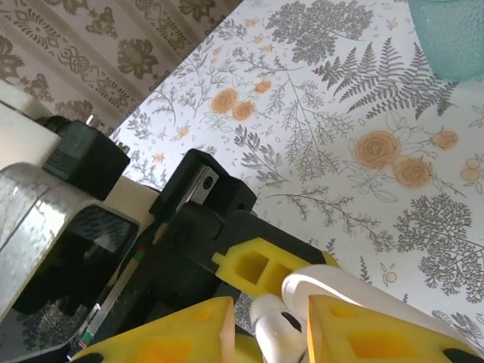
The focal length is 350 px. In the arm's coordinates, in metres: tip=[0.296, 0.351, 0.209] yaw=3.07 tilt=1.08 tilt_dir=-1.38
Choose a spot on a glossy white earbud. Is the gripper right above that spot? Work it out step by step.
Glossy white earbud: at (280, 334)
Spot straight below the gripper: (304, 328)
Error right in the picture ~ -0.007 m
Error up in the picture ~ -0.001 m
Picture right, in the arm's axes = (cos(yaw), sin(yaw)) = (cos(3.07), sin(3.07)) = (-0.997, 0.072)
Picture up, in the arm's axes = (-sin(yaw), cos(yaw)) = (-0.072, -0.997)
Move = error right * picture right + error up * picture up = -0.007 * (-0.997, 0.072) + (-0.001) * (-0.072, -0.997) = (0.007, 0.000) m
Goal = tip + move = (0.296, 0.351) + (0.007, 0.000) = (0.303, 0.351) m
Distance to move = sqrt(0.007**2 + 0.000**2) = 0.007 m
Lined up (within 0.02 m)? 0.007 < 0.02, so yes
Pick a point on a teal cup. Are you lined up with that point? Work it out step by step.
Teal cup: at (462, 12)
Spot straight below the gripper: (304, 328)
Error right in the picture ~ 0.106 m
Error up in the picture ~ 0.208 m
Picture right, in the arm's axes = (cos(yaw), sin(yaw)) = (cos(3.07), sin(3.07)) = (-0.997, 0.072)
Picture up, in the arm's axes = (-sin(yaw), cos(yaw)) = (-0.072, -0.997)
Move = error right * picture right + error up * picture up = 0.106 * (-0.997, 0.072) + 0.208 * (-0.072, -0.997) = (-0.121, -0.200) m
Goal = tip + move = (0.296, 0.351) + (-0.121, -0.200) = (0.175, 0.151) m
Distance to move = sqrt((-0.121)**2 + (-0.200)**2) = 0.234 m
Lined up (within 0.02 m)? 0.234 >= 0.02, so no
